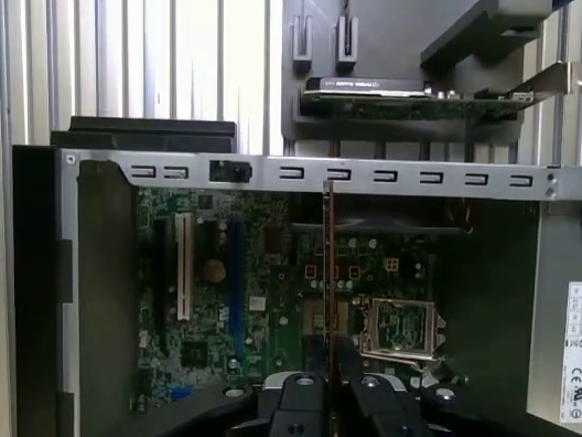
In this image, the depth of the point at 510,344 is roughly 0.25 metres.
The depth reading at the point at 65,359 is 0.22 metres.
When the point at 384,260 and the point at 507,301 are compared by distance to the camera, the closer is the point at 507,301.
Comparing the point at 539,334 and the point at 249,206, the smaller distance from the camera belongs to the point at 539,334.
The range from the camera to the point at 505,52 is 0.36 metres.
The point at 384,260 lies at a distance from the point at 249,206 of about 0.12 metres.
